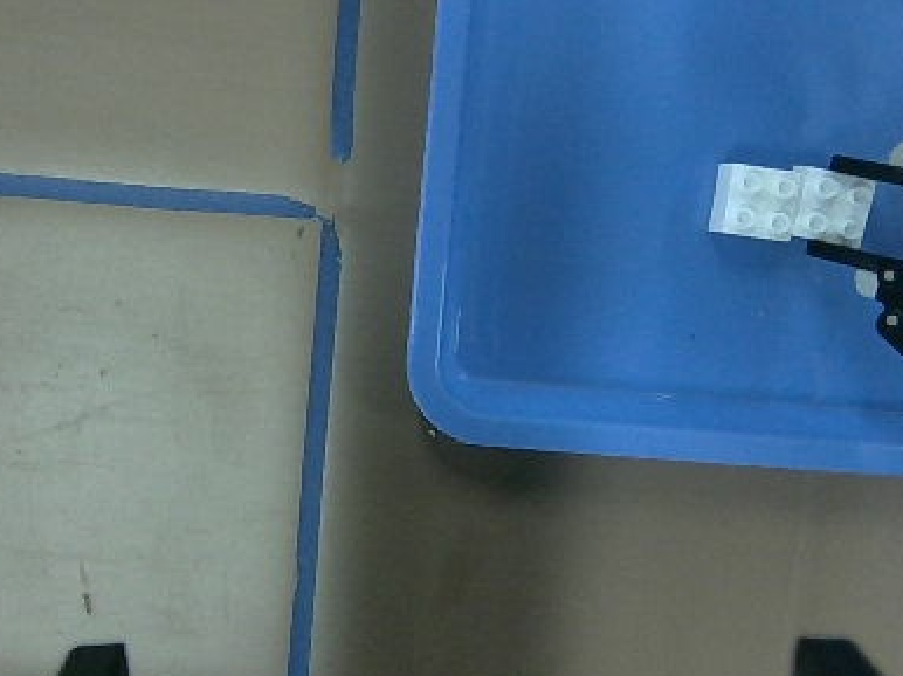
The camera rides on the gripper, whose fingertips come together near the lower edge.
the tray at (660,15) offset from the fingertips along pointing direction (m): 0.362
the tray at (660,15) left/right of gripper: right
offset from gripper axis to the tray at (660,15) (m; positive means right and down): 0.114, -0.133
